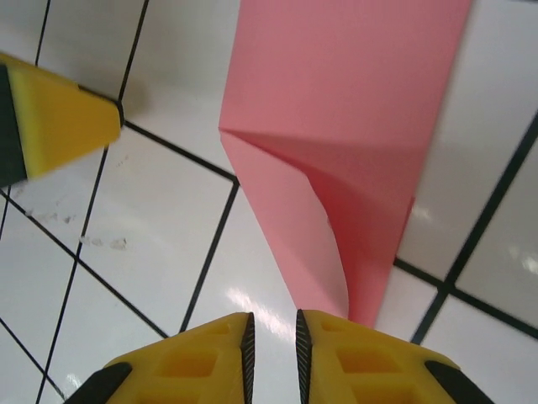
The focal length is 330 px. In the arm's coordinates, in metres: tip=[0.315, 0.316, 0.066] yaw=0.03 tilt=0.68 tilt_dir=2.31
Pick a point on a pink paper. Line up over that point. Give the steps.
Pink paper: at (337, 83)
Going straight down, the gripper lands at: (333, 290)
Error right in the image ≈ 0.005 m
Error up in the image ≈ 0.086 m
Image right, in the arm's axes = (cos(yaw), sin(yaw)) = (cos(0.03), sin(0.03)) = (1.000, 0.030)
Image up, in the arm's axes = (-sin(yaw), cos(yaw)) = (-0.030, 1.000)
Move = error right × image right + error up × image up = 0.005 × (1.000, 0.030) + 0.086 × (-0.030, 1.000) = (0.002, 0.086) m
Goal = tip + move = (0.315, 0.316) + (0.002, 0.086) = (0.317, 0.402) m
Length of the move = √(0.002² + 0.086²) = 0.086 m
Lined up before moving (within 0.02 m)? 0.086 ≥ 0.02, so no
